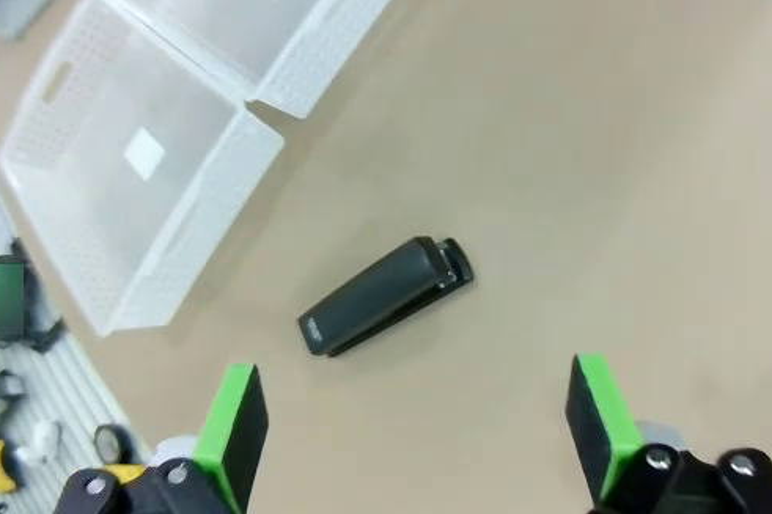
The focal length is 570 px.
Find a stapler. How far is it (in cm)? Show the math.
Pixel: (384, 296)
Edge pixels: (303, 337), (460, 249)
Size in pixels = sqrt((460 - 303)^2 + (337 - 249)^2) = 180 px
Actual size: about 11.9 cm
Distance = focal length * actual size / size in pixels = 570 * 11.9 / 180 = 37.7 cm
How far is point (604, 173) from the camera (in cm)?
35.8
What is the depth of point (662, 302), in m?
0.329
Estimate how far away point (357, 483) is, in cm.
37.5
